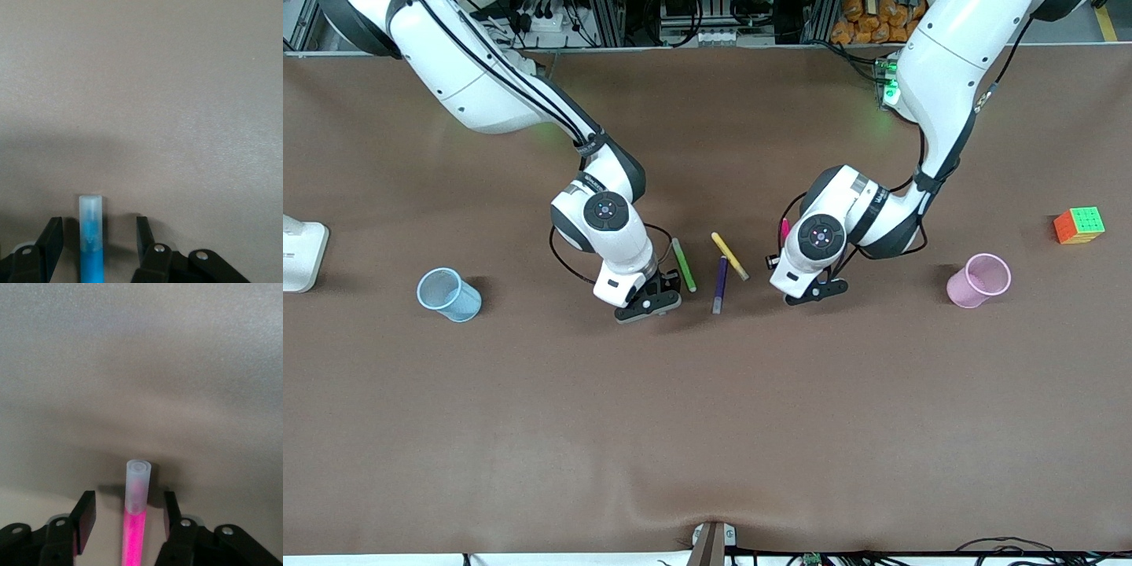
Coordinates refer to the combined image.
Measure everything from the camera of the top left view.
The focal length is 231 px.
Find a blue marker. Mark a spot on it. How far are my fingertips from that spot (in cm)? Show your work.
Where the fingertips would meet: at (99, 227), depth ≈ 16.4 cm
Blue marker: at (90, 244), depth ≈ 14.6 cm
Forward = object depth - fingertip depth = 14.6 - 16.4 = -1.8 cm
Right of the fingertips ≈ -0.4 cm
Down from the fingertips ≈ 0.4 cm
Straight-line distance = sqrt(forward^2 + right^2 + down^2) = sqrt((-1.8)^2 + (-0.4)^2 + 0.4^2) = 1.9 cm
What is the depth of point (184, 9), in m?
0.156
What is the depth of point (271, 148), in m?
0.151
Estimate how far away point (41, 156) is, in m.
0.160
